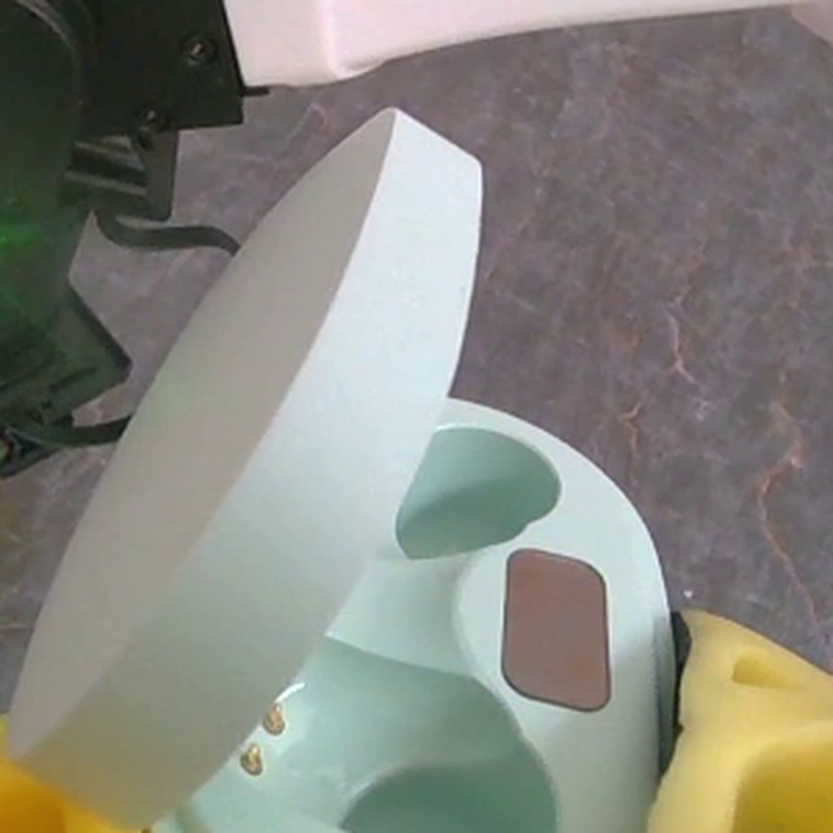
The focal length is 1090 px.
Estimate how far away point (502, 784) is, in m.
0.075
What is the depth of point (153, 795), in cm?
6.1
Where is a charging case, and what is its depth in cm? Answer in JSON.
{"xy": [352, 651], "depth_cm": 8.0}
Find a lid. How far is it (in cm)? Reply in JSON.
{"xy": [267, 458], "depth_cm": 5.5}
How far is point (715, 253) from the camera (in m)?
0.564
